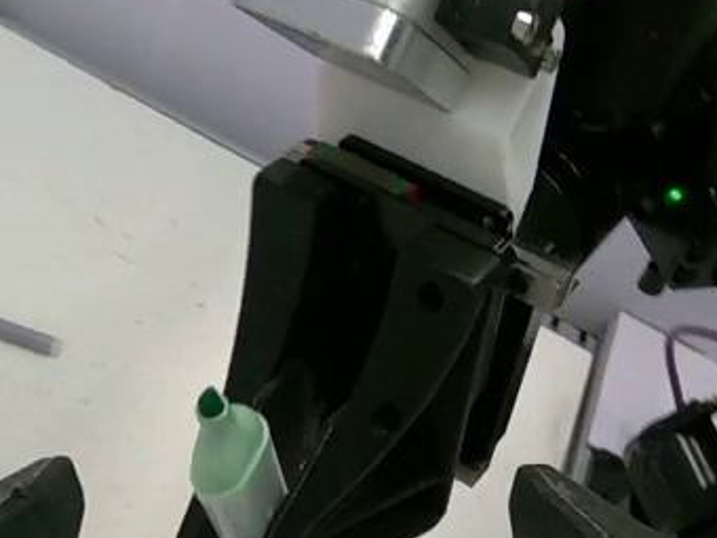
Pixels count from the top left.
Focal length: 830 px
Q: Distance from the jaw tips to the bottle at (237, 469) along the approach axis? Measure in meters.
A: ~0.018 meters
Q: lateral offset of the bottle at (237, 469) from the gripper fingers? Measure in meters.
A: left 0.013 meters
